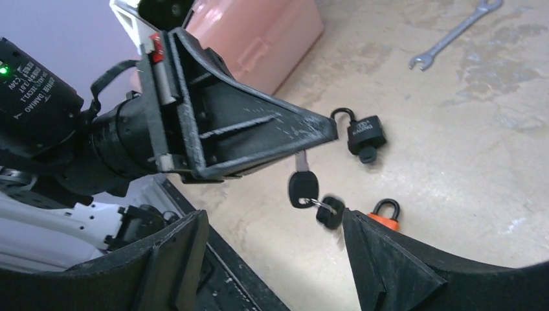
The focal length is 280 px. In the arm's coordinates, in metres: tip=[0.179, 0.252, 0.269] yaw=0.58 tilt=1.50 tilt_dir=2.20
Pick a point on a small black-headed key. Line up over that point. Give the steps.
Small black-headed key: pixel (326, 212)
Going straight down, the gripper lands at: (401, 300)
Offset right in the picture ≈ -0.069 m
Offset up in the picture ≈ 0.122 m
Picture right, in the arm's axes = (cos(yaw), sin(yaw)) = (cos(0.58), sin(0.58)) = (0.836, 0.548)
Picture up, in the arm's axes = (-sin(yaw), cos(yaw)) = (-0.548, 0.836)
Move = offset right × picture right + offset up × picture up = -0.069 × (0.836, 0.548) + 0.122 × (-0.548, 0.836) = (-0.125, 0.064) m
New position = tip + move = (0.179, 0.252) + (-0.125, 0.064) = (0.054, 0.316) m
Length of the move = √((-0.125)² + 0.064²) = 0.140 m
Lined up before the move (within 0.02 m)? 0.140 ≥ 0.02, so no
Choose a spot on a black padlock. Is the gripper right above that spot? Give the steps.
Black padlock: pixel (364, 129)
Going straight down, the gripper lands at: (401, 300)
Offset right in the picture ≈ 0.014 m (measured parallel to the ground, though from here the point appears left of the landing spot)
Offset up in the picture ≈ 0.233 m
Picture right, in the arm's axes = (cos(yaw), sin(yaw)) = (cos(0.58), sin(0.58)) = (0.836, 0.548)
Picture up, in the arm's axes = (-sin(yaw), cos(yaw)) = (-0.548, 0.836)
Move = offset right × picture right + offset up × picture up = 0.014 × (0.836, 0.548) + 0.233 × (-0.548, 0.836) = (-0.116, 0.202) m
New position = tip + move = (0.179, 0.252) + (-0.116, 0.202) = (0.063, 0.454) m
Length of the move = √((-0.116)² + 0.202²) = 0.233 m
Lined up (within 0.02 m)? 0.233 ≥ 0.02, so no
